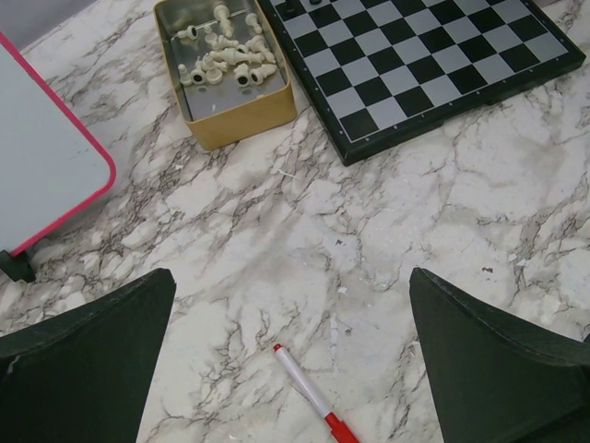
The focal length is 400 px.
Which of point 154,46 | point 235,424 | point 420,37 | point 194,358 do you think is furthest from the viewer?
point 154,46

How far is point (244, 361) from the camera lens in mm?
352

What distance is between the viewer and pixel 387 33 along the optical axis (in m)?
0.45

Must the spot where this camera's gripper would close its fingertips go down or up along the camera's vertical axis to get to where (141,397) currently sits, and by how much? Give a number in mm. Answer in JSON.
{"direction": "down", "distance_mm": 33}

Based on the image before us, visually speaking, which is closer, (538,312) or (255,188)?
(538,312)

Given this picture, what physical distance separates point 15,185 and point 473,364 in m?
0.42

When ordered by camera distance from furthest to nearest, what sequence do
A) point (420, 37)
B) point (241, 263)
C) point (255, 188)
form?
1. point (420, 37)
2. point (255, 188)
3. point (241, 263)

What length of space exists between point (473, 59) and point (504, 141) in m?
0.10

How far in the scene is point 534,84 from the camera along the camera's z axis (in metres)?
0.41

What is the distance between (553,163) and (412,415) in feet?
0.91

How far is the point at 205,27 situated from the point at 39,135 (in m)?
0.24

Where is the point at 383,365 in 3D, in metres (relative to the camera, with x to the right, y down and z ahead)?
(0.076, 0.122, 0.334)

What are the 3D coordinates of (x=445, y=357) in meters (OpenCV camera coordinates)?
(0.042, 0.038, 0.110)

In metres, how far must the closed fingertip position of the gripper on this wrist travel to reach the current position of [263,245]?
0.24

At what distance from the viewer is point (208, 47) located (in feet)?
1.64

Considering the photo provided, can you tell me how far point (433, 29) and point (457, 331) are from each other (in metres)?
0.44

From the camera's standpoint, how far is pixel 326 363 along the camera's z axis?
34.1 cm

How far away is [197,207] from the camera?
1.373 feet

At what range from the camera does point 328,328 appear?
0.35 meters

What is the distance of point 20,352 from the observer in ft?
0.24

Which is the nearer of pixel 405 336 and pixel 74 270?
pixel 405 336

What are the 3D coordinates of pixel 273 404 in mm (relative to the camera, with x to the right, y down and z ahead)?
(-18, 154, 334)

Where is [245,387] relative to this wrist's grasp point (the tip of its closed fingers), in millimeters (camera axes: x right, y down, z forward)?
(-41, 122, 194)

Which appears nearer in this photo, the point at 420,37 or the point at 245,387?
the point at 245,387

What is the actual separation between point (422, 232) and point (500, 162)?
0.361 ft

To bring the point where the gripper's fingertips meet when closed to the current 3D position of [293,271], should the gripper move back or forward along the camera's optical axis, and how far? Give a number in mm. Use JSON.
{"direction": "forward", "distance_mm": 228}

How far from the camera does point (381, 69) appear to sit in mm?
434
